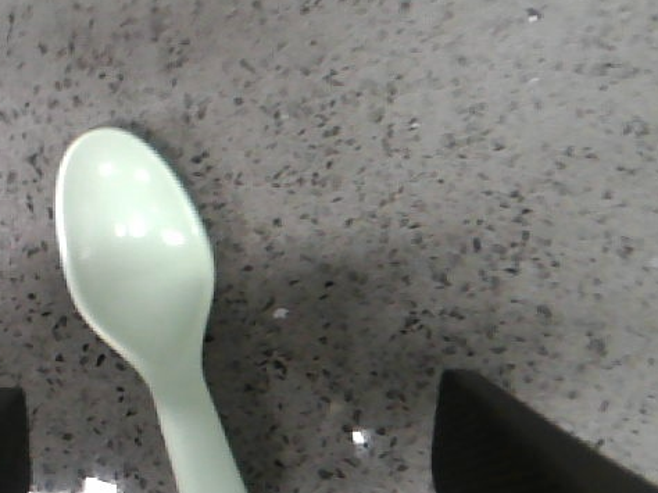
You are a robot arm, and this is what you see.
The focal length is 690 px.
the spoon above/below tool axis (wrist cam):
Up 0.5 inches
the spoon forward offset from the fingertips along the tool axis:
2.2 inches
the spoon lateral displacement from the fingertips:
Left 0.9 inches
